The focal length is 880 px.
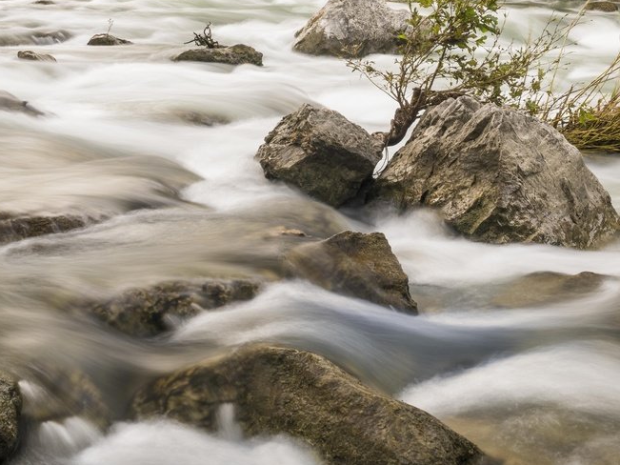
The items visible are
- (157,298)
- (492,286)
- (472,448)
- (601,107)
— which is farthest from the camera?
(601,107)

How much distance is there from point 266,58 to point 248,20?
7399 mm

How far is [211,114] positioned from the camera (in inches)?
351

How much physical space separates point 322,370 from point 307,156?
10.2 ft

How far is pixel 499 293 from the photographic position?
195 inches

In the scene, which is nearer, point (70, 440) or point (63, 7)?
point (70, 440)

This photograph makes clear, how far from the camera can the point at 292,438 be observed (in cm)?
322

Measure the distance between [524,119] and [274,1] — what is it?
2033cm

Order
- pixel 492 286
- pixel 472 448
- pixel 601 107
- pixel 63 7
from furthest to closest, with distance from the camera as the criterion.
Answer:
pixel 63 7, pixel 601 107, pixel 492 286, pixel 472 448

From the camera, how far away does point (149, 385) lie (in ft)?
11.7

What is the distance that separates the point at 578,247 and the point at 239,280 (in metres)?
2.34

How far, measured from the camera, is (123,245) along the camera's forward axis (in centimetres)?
514

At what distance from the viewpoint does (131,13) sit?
2018 centimetres

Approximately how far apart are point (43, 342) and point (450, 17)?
426cm

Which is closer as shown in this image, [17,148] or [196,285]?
[196,285]

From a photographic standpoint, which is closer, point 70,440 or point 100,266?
point 70,440

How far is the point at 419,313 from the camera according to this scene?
15.4 feet

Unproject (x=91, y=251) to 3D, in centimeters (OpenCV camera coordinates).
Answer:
(-124, 11, 501)

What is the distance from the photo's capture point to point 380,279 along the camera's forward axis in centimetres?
468

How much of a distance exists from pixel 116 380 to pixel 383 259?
174 cm

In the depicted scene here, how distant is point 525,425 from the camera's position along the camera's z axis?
139 inches

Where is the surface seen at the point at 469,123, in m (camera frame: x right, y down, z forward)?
(1.06, -0.73, 5.87)

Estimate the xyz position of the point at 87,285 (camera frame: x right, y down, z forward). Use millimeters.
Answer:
(-1123, 266, 4448)
